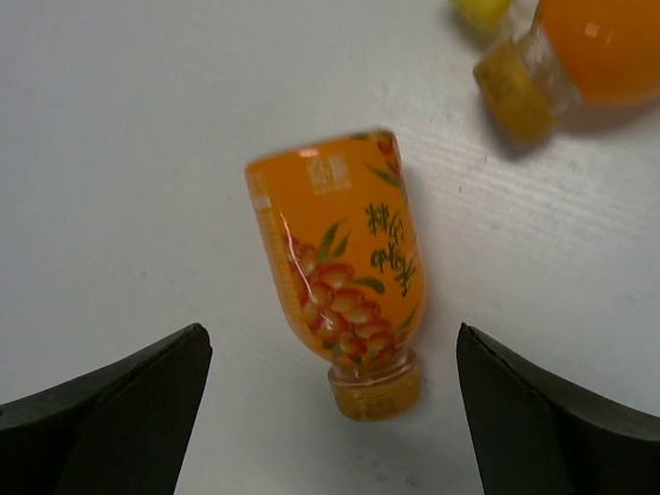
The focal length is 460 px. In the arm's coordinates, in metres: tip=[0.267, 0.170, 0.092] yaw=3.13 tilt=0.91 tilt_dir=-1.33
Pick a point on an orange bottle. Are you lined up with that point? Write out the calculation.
Orange bottle: pixel (330, 200)
Spot straight below the gripper: (354, 327)
Gap right in the picture ≈ -0.007 m
Gap up in the picture ≈ 0.045 m
Picture right, in the arm's axes = (cos(yaw), sin(yaw)) = (cos(3.13), sin(3.13)) = (-1.000, 0.012)
Picture up, in the arm's axes = (-sin(yaw), cos(yaw)) = (-0.012, -1.000)
Move = gap right * picture right + gap up * picture up = -0.007 * (-1.000, 0.012) + 0.045 * (-0.012, -1.000) = (0.006, -0.045) m
Target = tip + move = (0.267, 0.170) + (0.006, -0.045) = (0.273, 0.125) m
Distance to move = sqrt(0.006^2 + (-0.045)^2) = 0.045 m
Lined up (within 0.02 m)? 0.045 >= 0.02, so no
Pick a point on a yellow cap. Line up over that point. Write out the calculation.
Yellow cap: pixel (518, 104)
Spot straight below the gripper: (354, 327)
Gap right in the picture ≈ 0.057 m
Gap up in the picture ≈ 0.086 m
Picture right, in the arm's axes = (cos(yaw), sin(yaw)) = (cos(3.13), sin(3.13)) = (-1.000, 0.012)
Picture up, in the arm's axes = (-sin(yaw), cos(yaw)) = (-0.012, -1.000)
Move = gap right * picture right + gap up * picture up = 0.057 * (-1.000, 0.012) + 0.086 * (-0.012, -1.000) = (-0.058, -0.085) m
Target = tip + move = (0.267, 0.170) + (-0.058, -0.085) = (0.209, 0.085) m
Distance to move = sqrt((-0.058)^2 + (-0.085)^2) = 0.103 m
Already lined up (within 0.02 m)? 0.103 >= 0.02, so no
